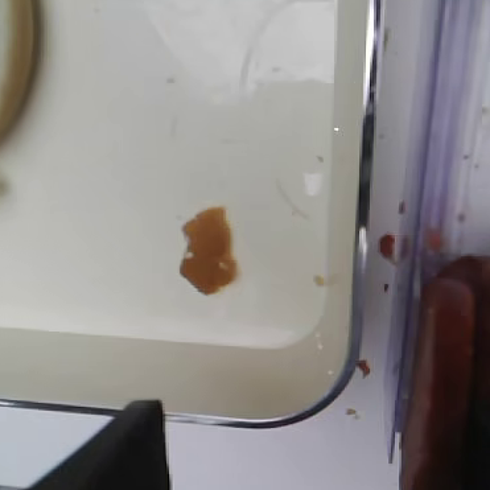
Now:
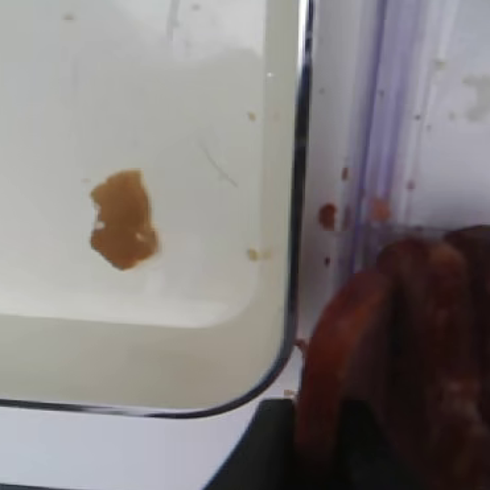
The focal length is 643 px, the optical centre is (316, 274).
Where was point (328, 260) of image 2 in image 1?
[387, 286]
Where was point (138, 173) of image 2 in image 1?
[222, 209]
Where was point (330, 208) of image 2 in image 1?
[389, 238]
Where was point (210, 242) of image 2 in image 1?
[282, 270]
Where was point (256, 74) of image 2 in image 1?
[326, 123]
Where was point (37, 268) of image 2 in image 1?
[132, 294]
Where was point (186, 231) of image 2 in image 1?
[262, 260]
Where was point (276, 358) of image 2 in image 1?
[342, 372]
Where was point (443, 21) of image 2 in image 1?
[488, 75]
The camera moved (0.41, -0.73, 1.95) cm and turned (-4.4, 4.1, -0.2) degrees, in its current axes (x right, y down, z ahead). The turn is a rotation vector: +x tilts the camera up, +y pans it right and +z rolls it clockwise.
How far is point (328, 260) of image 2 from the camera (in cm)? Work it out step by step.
In image 1: (387, 286)
Lens distortion: small
Without the rotation = (387, 286) rotated by (4.4, -4.1, 0.2) degrees = (341, 237)
Shift in y = 237 − 260 = -23 px
Pixels from centre = 237 − 274 = -37 px
Depth = (focal length × move down − pixels from centre × move ahead) / shift = (643 × (-0.73) − (-37) × 1.95) / (-23) = (-469.39 − (-72.15)) / (-23) = -397.24 / (-23) = 17.3 cm
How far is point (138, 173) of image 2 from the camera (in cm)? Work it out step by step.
In image 1: (222, 209)
Lens distortion: small
Without the rotation = (222, 209) rotated by (4.4, -4.1, 0.2) degrees = (173, 157)
Shift in x = 173 − 138 = 35 px
Pixels from centre = 173 − 316 = -143 px
Depth = (focal length × move right − pixels from centre × move ahead) / shift = (643 × 0.41 − (-143) × 1.95) / 35 = (263.63 − (-278.85)) / 35 = 542.48 / 35 = 15.5 cm
